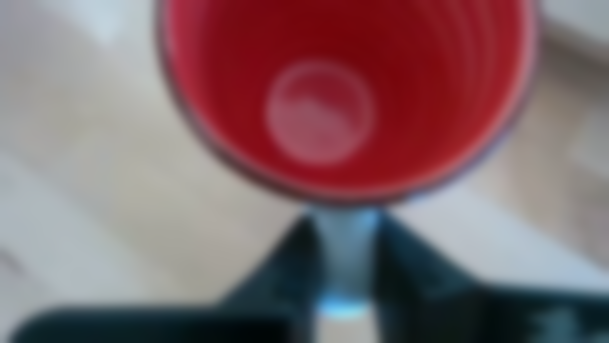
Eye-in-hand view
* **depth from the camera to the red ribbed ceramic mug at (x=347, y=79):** 0.142 metres
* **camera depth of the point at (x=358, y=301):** 0.093 metres
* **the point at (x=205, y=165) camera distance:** 0.222 metres
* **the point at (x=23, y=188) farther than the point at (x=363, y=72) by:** 0.090 metres
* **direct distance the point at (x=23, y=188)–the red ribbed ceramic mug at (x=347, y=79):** 0.219 metres
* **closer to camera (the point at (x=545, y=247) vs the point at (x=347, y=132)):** the point at (x=347, y=132)
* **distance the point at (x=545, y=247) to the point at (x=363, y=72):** 0.154 metres
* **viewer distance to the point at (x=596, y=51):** 0.180 metres
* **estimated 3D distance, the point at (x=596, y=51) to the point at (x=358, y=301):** 0.185 metres
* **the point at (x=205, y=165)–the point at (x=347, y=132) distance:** 0.111 metres
